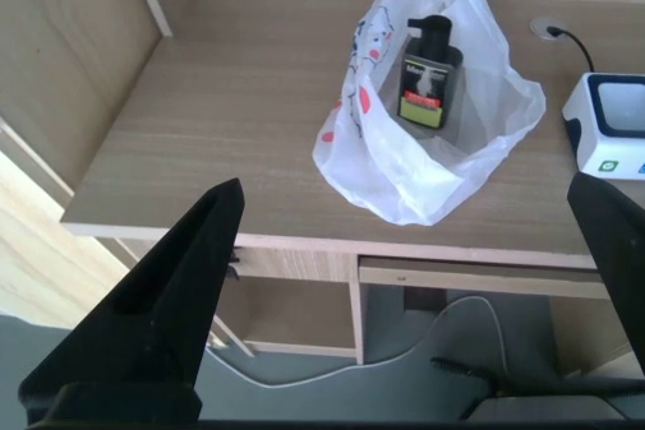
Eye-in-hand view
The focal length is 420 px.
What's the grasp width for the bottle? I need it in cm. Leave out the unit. 6.1
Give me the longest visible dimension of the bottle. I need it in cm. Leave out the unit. 12.9
